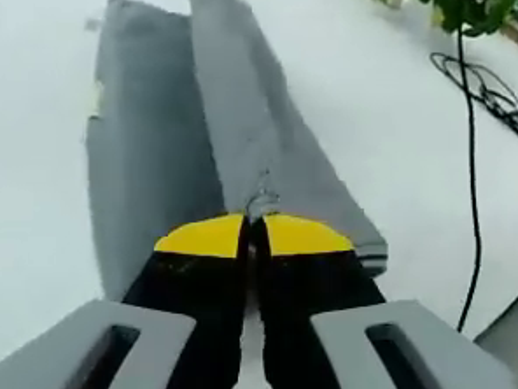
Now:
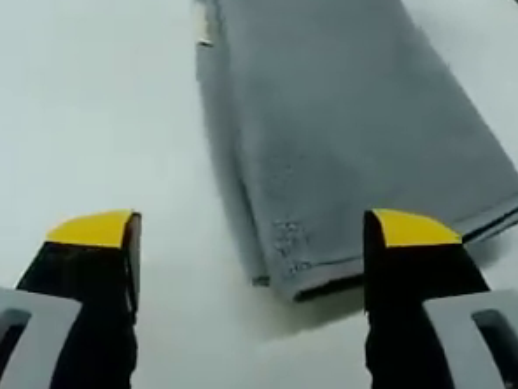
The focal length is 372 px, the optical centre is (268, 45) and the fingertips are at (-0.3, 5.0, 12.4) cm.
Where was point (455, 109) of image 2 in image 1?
[316, 175]
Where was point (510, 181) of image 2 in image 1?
[367, 235]
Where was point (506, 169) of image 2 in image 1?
[365, 227]
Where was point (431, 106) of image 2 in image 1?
[290, 171]
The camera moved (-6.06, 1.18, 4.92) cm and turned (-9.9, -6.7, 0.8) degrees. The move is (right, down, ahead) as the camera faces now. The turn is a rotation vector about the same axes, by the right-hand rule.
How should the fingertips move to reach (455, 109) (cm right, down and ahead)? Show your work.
In image 1: (316, 175)
Lens distortion: too large to triangulate
Estimated depth ≈ 22.2 cm
Right of the camera ≈ 12.5 cm
Down from the camera ≈ 4.2 cm
From the fingertips = (right, down, depth) − fingertips = (12.5, 4.2, 22.2) − (-0.3, 5.0, 12.4) = (12.8, -0.8, 9.8) cm
Would the fingertips close on that exact spot? no
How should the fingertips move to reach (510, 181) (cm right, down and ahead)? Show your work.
In image 1: (367, 235)
Lens distortion: too large to triangulate
Estimated depth ≈ 18.2 cm
Right of the camera ≈ 14.9 cm
Down from the camera ≈ 8.3 cm
From the fingertips = (right, down, depth) − fingertips = (14.9, 8.3, 18.2) − (-0.3, 5.0, 12.4) = (15.2, 3.3, 5.8) cm
Would the fingertips close on that exact spot? no
